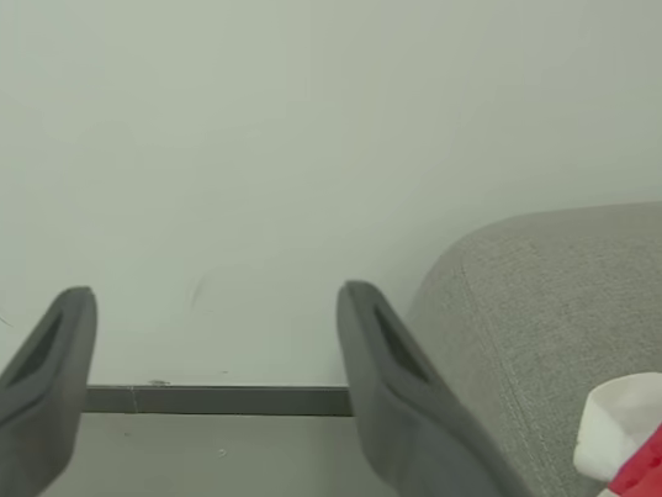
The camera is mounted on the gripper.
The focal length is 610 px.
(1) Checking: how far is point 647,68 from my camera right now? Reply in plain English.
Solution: It's roughly 54.1 cm from the lens.
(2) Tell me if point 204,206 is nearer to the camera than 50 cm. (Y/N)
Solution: N
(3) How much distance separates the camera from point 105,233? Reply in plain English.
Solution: I'd say 60.4 cm.
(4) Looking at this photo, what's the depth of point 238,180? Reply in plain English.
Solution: Somewhere near 57.9 cm.
